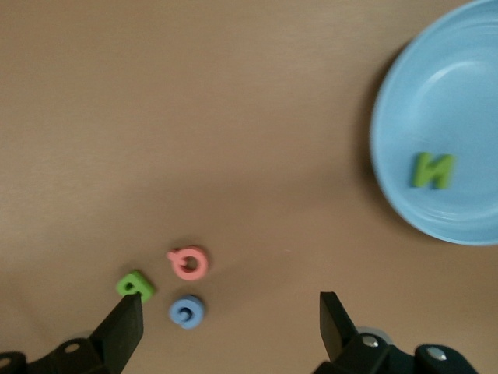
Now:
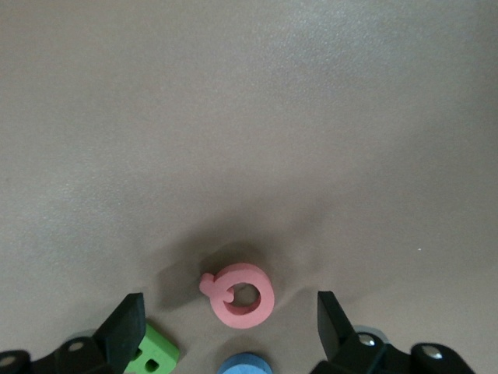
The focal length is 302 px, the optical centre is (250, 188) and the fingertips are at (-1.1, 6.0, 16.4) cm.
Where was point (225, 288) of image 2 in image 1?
[180, 257]
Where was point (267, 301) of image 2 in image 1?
[203, 268]
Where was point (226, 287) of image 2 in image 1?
[180, 257]
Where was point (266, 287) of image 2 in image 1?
[203, 260]
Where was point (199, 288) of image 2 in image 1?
[165, 256]
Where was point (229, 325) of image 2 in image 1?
[181, 278]
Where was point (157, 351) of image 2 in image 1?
[140, 285]
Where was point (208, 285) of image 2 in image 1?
[170, 254]
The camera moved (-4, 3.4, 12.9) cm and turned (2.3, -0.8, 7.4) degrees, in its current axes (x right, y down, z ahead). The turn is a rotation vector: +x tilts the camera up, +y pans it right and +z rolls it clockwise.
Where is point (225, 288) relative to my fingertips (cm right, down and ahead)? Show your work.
Match in image 1: (180, 257)
Lens distortion: small
Without the rotation = (180, 257) rotated by (-2.3, 0.8, -7.4) degrees = (194, 278)
Parallax in x = 194 - 225 = -31 px
Pixels from centre = 194 - 250 = -56 px
Depth = (focal length · move right - pixels from centre · move ahead) / parallax = (302 · (-4) - (-56) · 12.9) / (-31) = (-1208 - (-722.4)) / (-31) = -485.6 / (-31) = 15.7 cm
Right of the camera = (x - centre x) · depth / focal length = (225 - 250) · 15.7 / 302 = -1.3 cm
Down from the camera = (y - centre y) · depth / focal length = (288 - 188) · 15.7 / 302 = 5.2 cm
From the fingertips = (right, down, depth) - fingertips = (-1.3, 5.2, 15.7) - (-1.1, 6.0, 16.4) = (-0.2, -0.8, -0.7) cm
Is that point where the fingertips would close? yes
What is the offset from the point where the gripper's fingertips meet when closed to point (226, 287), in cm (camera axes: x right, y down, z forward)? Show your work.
Match in image 1: (180, 257)
Lens distortion: small
Without the rotation = (180, 257) rotated by (-2.3, 0.8, -7.4) degrees = (194, 278)
Parallax in x = 194 - 226 = -32 px
Pixels from centre = 194 - 250 = -56 px
Depth = (focal length · move right - pixels from centre · move ahead) / parallax = (302 · (-4) - (-56) · 12.9) / (-32) = (-1208 - (-722.4)) / (-32) = -485.6 / (-32) = 15.2 cm
Right of the camera = (x - centre x) · depth / focal length = (226 - 250) · 15.2 / 302 = -1.2 cm
Down from the camera = (y - centre y) · depth / focal length = (287 - 188) · 15.2 / 302 = 5.0 cm
From the fingertips = (right, down, depth) - fingertips = (-1.2, 5.0, 15.2) - (-1.1, 6.0, 16.4) = (-0.1, -1.0, -1.2) cm
Is that point where the fingertips would close? maybe
